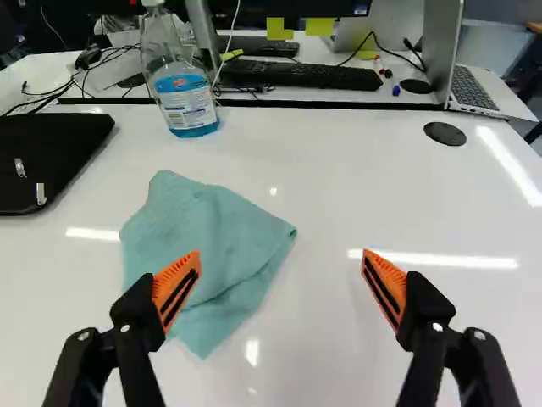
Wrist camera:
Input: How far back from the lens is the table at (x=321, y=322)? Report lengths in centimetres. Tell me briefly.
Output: That's 22.5 cm.
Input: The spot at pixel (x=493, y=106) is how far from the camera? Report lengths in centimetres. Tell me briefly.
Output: I'd say 49.0 cm.
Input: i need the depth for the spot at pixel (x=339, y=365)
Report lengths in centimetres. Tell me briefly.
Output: The spot at pixel (x=339, y=365) sits about 20.2 cm away.
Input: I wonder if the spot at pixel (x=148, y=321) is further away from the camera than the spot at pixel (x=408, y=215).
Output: no
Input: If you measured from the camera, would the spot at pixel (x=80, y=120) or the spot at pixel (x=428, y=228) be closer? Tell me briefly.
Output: I'd say the spot at pixel (x=428, y=228).
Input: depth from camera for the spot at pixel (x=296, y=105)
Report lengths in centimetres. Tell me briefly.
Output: Roughly 53.2 cm.
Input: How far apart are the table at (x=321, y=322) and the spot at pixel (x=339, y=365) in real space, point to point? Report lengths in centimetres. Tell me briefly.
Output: Close to 4.1 cm.
